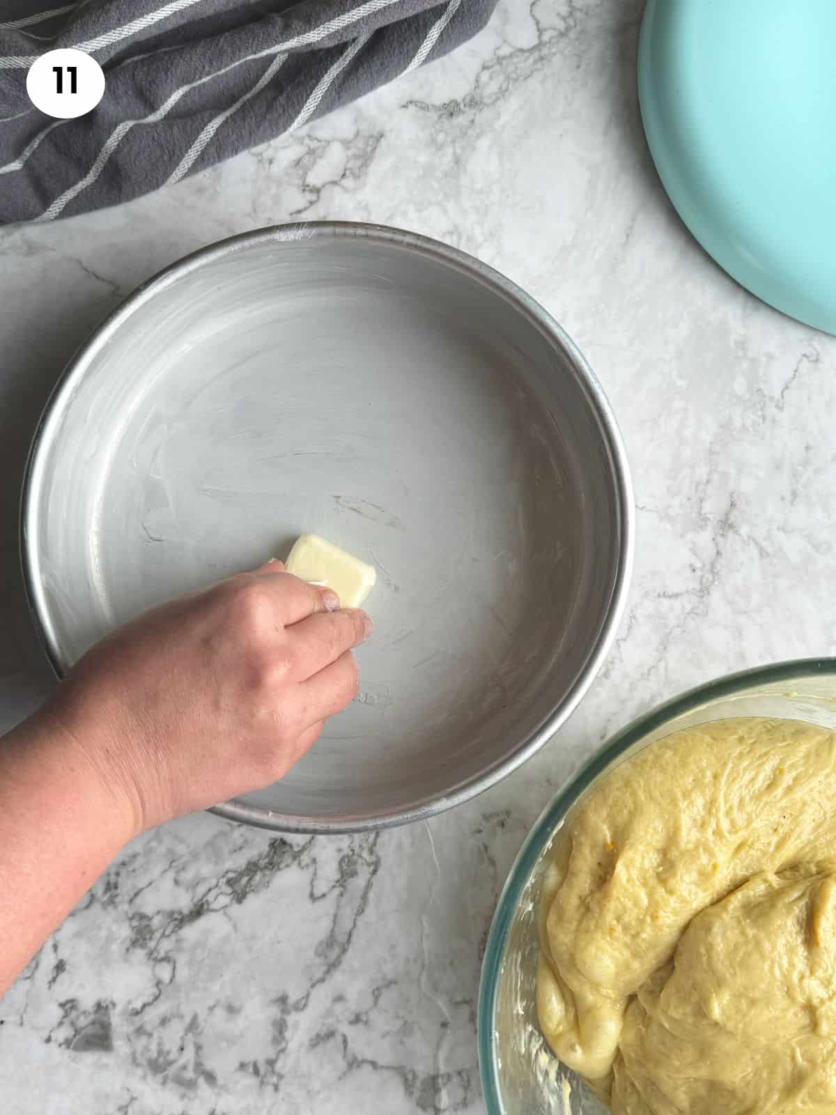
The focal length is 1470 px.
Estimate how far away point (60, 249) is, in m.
0.584
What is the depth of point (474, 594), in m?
0.574
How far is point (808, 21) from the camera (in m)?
0.582
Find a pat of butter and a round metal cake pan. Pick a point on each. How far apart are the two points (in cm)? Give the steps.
Pat of butter: pixel (331, 568), depth: about 55.2 cm
Round metal cake pan: pixel (365, 468), depth: about 57.4 cm
Difference across the image: about 4.1 cm
Depth difference = 57.4 - 55.2 = 2.2 cm
Straight-line distance = sqrt(difference across the image^2 + depth difference^2) = sqrt(4.1^2 + 2.2^2) = 4.7 cm
